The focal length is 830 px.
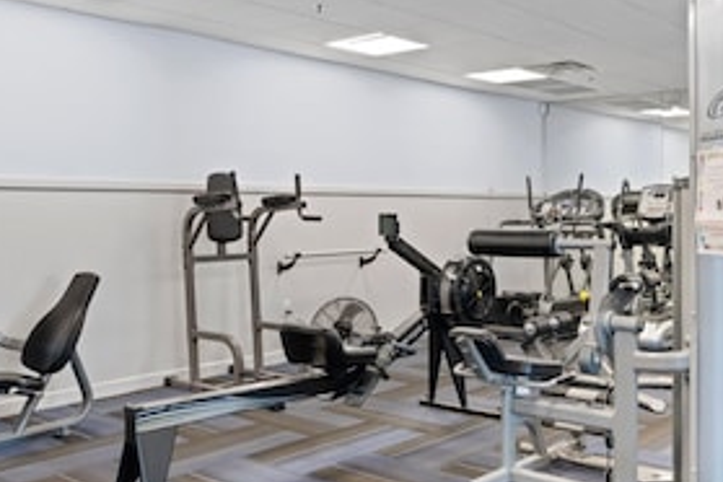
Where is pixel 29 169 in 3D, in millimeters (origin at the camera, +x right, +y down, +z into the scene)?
(-2050, -451, 5383)

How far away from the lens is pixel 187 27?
5987 millimetres

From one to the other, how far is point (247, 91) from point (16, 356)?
8.40 ft

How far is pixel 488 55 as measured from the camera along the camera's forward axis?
272 inches

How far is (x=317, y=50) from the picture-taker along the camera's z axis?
22.1 ft

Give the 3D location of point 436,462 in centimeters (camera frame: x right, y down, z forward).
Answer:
(39, 110, 410)

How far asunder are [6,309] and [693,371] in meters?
4.31

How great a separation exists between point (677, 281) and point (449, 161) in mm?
5272

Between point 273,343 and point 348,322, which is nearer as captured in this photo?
point 348,322

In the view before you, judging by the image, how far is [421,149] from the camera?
815 cm

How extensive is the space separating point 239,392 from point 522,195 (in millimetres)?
6246

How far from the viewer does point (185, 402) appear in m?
3.44

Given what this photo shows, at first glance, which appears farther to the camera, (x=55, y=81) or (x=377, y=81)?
(x=377, y=81)

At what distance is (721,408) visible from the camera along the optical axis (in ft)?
7.06

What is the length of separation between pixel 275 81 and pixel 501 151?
132 inches

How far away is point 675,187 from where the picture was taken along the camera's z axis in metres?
3.29

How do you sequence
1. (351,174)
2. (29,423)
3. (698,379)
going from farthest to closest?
(351,174), (29,423), (698,379)

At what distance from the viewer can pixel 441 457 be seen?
4.18m

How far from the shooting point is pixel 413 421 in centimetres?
493

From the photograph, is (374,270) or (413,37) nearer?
(413,37)

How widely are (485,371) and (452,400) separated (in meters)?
1.82

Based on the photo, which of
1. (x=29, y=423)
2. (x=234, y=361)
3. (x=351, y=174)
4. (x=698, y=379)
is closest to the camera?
(x=698, y=379)

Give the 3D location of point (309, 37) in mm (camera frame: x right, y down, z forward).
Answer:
(-371, -1539, 6260)
